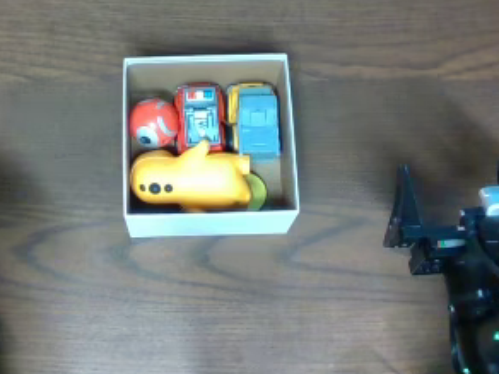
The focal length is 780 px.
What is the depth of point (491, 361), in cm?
63.1
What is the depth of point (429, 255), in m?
0.691
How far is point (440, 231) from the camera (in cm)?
69.6
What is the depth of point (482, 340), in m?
0.633
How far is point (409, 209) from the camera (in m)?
0.713
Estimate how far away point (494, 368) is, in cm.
63.4
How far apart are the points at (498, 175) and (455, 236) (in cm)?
10.7
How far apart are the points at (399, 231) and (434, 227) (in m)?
0.032
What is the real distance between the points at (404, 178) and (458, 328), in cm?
14.4
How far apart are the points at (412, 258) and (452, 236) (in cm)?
5.3
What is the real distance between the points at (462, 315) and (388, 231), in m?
0.100
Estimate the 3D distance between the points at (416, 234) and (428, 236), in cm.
1.1
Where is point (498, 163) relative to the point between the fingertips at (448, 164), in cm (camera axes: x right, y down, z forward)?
4.7, -0.2, -0.3
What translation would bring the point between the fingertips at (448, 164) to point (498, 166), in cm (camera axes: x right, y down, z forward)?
4.7, 0.2, -0.2
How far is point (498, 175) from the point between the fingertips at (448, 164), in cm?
4.9
